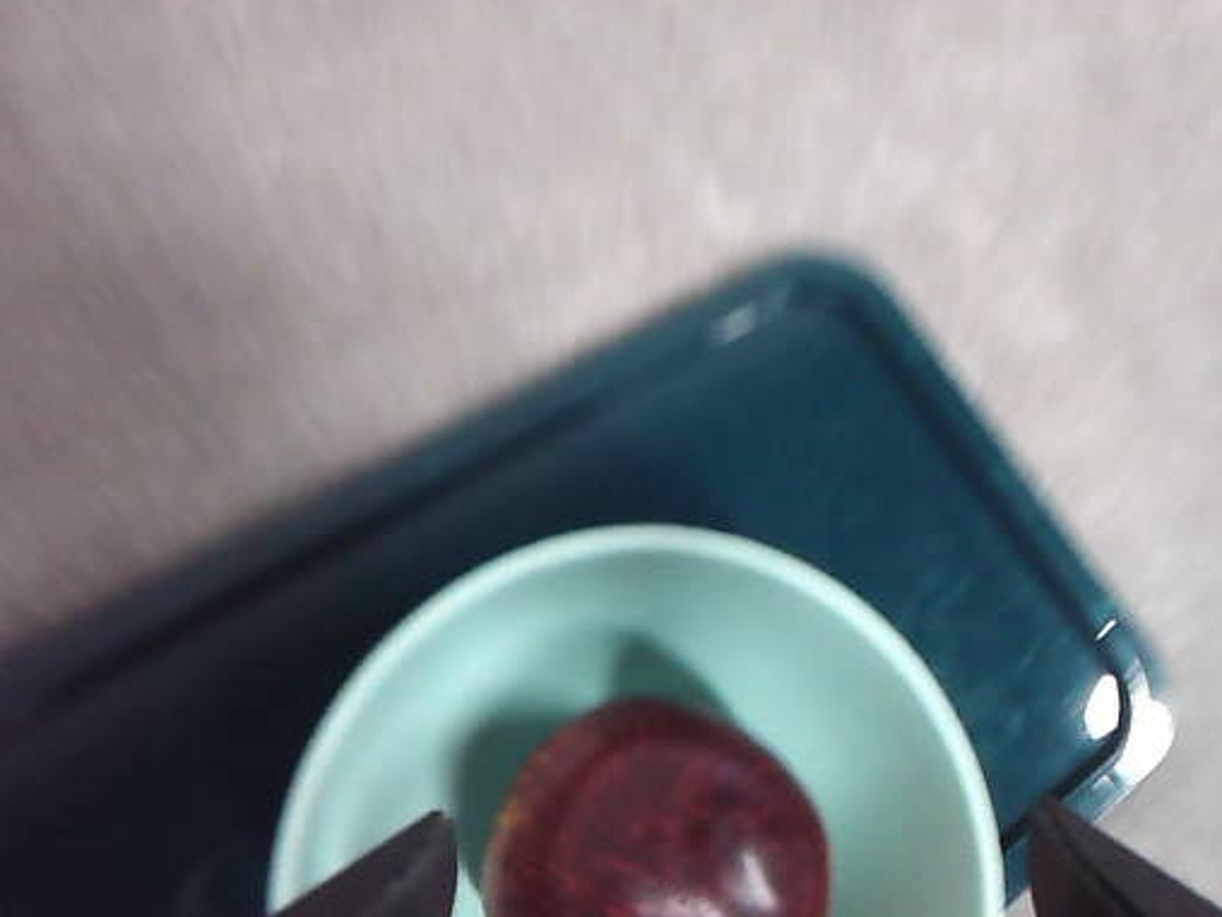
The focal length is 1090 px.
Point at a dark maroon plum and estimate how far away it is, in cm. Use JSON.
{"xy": [657, 862], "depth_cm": 17.9}
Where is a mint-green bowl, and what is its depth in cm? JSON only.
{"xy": [571, 622], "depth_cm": 23.0}
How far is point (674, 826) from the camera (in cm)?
18.2
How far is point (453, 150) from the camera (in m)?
0.276
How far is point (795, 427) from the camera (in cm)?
28.1
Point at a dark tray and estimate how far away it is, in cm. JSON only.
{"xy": [780, 415], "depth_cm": 28.0}
